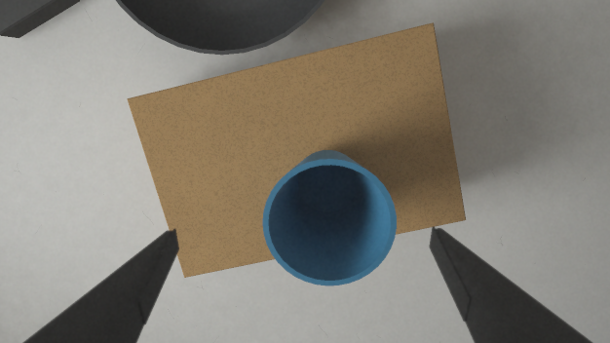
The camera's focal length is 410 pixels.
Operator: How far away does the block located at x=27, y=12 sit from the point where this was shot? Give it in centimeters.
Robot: 32.3
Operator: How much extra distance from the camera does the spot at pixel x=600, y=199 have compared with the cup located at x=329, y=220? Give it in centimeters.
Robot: 8.2
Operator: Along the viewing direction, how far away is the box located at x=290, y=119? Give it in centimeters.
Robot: 28.3
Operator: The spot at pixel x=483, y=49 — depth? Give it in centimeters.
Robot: 33.8
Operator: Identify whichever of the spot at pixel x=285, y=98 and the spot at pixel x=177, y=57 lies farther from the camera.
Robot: spot at pixel x=177, y=57
